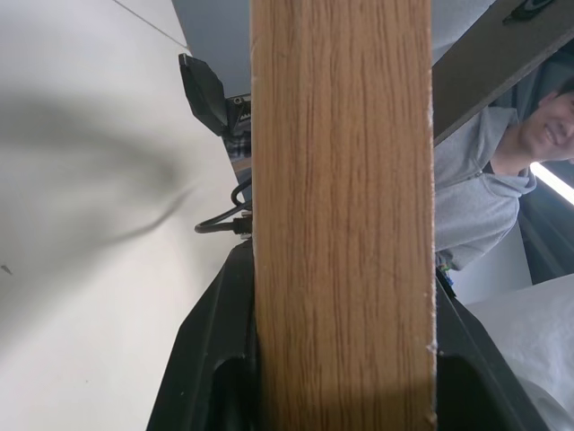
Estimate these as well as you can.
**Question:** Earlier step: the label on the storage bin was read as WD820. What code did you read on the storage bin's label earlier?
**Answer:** It was WD820.

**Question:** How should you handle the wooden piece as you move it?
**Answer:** Keep a firm, steady grip and move it slowly so it doesn't slip or knock the black device and cable nearby.

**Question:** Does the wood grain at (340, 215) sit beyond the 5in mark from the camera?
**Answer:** no

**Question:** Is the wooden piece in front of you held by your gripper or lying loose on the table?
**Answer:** It appears to be held between the dark fingers of the gripper.

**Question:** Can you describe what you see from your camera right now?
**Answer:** A piece of wood with visible grain fills the middle of my view, with dark gripper fingers on either side of it. To the left is a pale surface with a soft shadow, and a black device and cable are partly hidden behind the wood. On the right, a person in a light grey hooded top is in the background, near a bright strip light.

